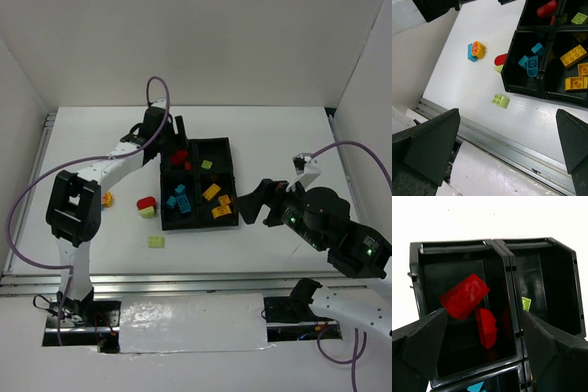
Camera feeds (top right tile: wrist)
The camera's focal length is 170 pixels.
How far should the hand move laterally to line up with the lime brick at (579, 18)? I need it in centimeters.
For the lime brick at (579, 18): 18.5 cm right.
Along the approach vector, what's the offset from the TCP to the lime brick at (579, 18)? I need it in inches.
14.7 in.
